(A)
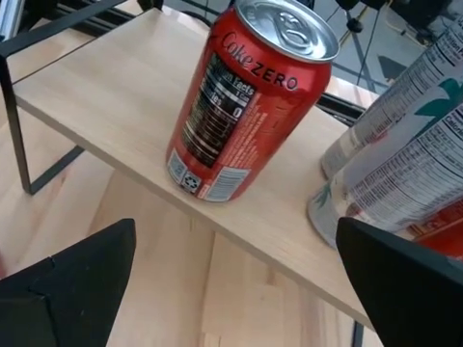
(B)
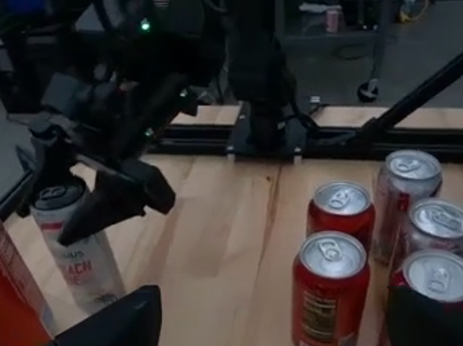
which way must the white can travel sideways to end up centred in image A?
Left.

